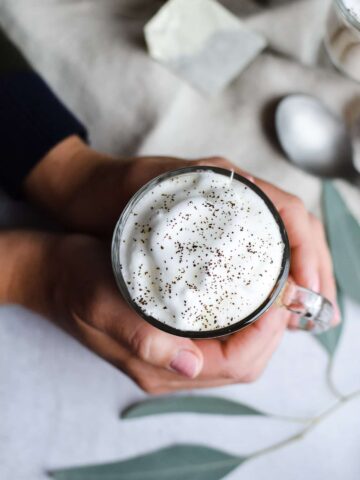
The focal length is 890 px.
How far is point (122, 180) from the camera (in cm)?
49.3
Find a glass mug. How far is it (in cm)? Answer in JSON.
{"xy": [279, 294], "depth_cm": 41.1}
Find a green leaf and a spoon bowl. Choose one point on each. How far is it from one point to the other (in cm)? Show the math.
Green leaf: at (188, 407), depth: about 50.9 cm
Spoon bowl: at (314, 137), depth: about 54.1 cm
Gap across the image: about 17.5 cm
Depth gap = 54.1 - 50.9 = 3.2 cm
Distance = sqrt(gap across the image^2 + depth gap^2) = sqrt(17.5^2 + 3.2^2) = 17.8 cm
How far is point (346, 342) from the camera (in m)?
0.521
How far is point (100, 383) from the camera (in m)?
0.512
